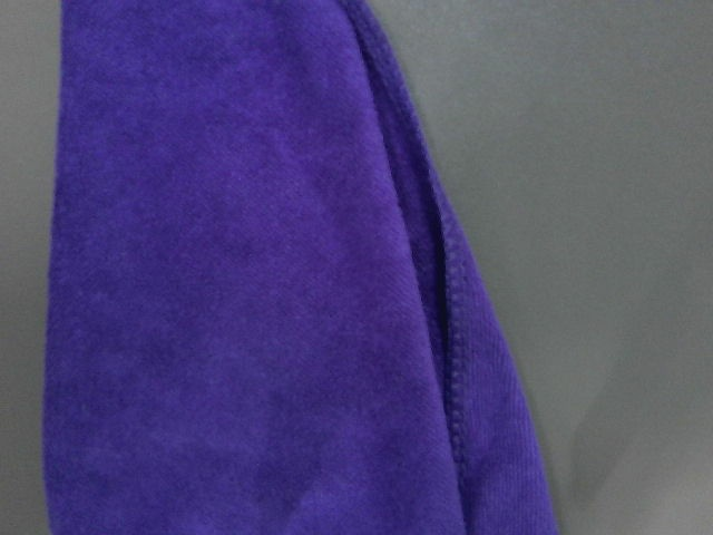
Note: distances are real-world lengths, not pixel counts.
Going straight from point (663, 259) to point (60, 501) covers 19.4 centimetres.
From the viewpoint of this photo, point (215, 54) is 14.4 centimetres away.
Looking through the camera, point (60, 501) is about 15.2 centimetres away.
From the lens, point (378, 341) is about 14.6 centimetres away.
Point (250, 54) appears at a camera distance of 14.4 centimetres.
